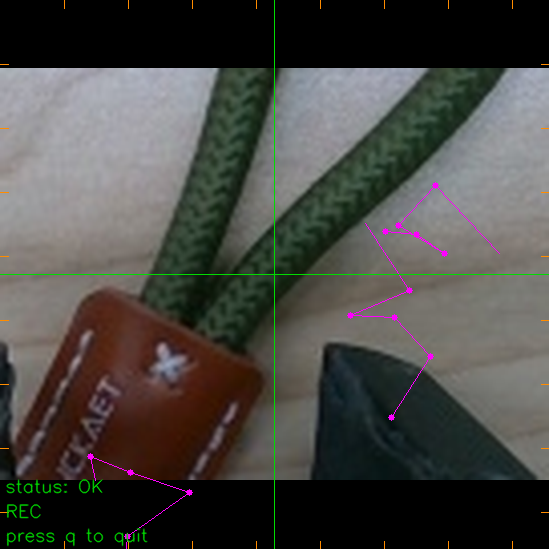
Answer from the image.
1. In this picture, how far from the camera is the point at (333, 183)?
about 0.108m
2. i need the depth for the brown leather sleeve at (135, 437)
about 0.105m
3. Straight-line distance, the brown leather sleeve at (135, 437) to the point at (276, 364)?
about 0.022m
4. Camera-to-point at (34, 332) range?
about 0.116m
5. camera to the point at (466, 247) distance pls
about 0.117m
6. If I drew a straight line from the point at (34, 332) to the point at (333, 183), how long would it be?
about 0.044m
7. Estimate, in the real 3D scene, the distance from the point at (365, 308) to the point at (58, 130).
about 0.046m
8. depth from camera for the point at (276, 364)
about 0.117m
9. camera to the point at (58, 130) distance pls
about 0.115m
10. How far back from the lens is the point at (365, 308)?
about 0.117m
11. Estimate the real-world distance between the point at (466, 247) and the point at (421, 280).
about 0.007m
